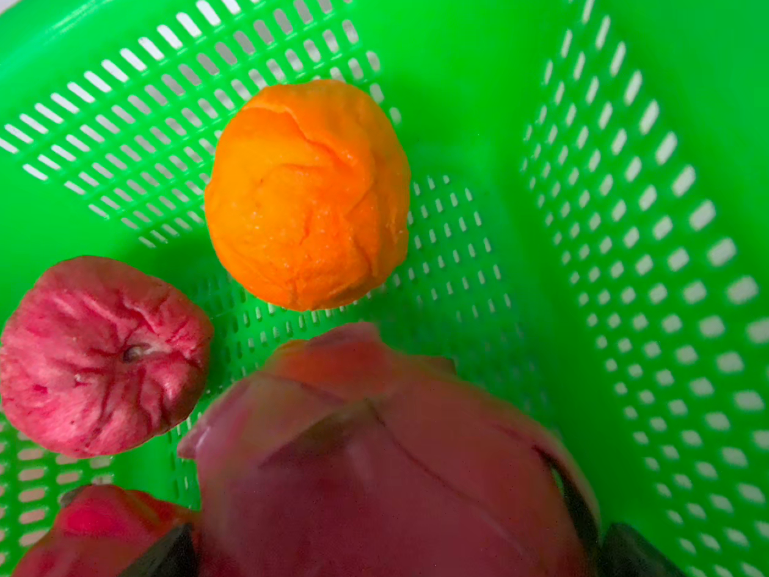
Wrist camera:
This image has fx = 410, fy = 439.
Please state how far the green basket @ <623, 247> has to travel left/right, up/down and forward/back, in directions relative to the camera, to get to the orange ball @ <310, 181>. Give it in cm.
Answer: 9.0 centimetres to the left, 1.8 centimetres up, 0.3 centimetres forward.
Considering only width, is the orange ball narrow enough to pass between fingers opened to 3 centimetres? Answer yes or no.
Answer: No.
